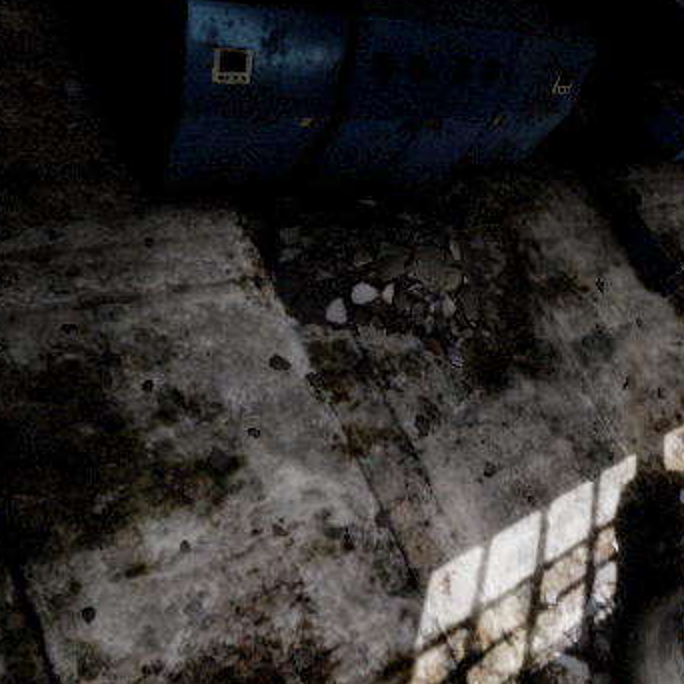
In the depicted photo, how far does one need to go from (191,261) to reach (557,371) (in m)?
4.29

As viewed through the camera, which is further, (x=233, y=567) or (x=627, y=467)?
(x=627, y=467)

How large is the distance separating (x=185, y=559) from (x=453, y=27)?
5.24 meters

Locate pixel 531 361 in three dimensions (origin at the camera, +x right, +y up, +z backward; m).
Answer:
(2.20, -0.24, -7.30)

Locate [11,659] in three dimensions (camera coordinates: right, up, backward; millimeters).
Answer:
(-2055, -1987, -3972)

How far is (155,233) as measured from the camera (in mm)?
5919

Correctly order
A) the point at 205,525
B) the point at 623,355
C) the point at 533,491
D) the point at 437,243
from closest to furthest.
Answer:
the point at 205,525
the point at 533,491
the point at 437,243
the point at 623,355

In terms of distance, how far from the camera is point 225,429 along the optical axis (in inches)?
209

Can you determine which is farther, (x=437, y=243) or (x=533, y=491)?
(x=437, y=243)

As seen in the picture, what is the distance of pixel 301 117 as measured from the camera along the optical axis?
19.7 feet

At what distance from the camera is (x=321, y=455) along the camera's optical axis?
5.56m

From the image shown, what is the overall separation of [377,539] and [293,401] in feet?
4.65

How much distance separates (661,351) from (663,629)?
420cm

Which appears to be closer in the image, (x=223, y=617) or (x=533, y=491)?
(x=223, y=617)

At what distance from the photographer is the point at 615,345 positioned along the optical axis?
320 inches

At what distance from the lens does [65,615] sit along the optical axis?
4.20 meters

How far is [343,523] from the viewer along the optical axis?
17.5 ft

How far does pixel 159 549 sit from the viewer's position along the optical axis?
4.64 m

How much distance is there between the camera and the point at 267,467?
530 centimetres

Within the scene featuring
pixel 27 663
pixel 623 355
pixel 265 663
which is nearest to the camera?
pixel 27 663

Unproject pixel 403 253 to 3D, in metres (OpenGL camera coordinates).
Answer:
(0.65, 0.89, -6.68)

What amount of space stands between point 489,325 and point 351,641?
385 cm

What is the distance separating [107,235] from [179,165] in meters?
0.87
